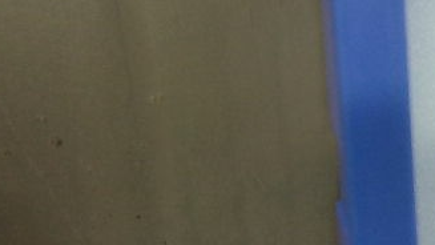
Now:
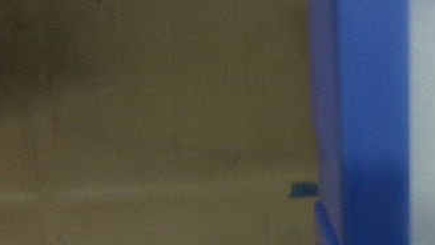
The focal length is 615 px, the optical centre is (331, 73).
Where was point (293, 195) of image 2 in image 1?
out of view
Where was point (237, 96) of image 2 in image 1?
out of view
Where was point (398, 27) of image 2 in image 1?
moved
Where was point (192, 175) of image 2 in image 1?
out of view
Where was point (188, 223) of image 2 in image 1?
out of view
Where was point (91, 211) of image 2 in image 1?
out of view
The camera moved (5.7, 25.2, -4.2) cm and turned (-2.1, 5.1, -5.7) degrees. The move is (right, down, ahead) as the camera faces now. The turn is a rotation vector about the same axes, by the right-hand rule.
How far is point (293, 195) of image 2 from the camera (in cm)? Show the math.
Same point in image 1: out of view, so can't triangulate
Depth ≈ 36.5 cm
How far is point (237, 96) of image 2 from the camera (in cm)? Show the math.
Same point in image 1: out of view, so can't triangulate
Depth ≈ 34.6 cm
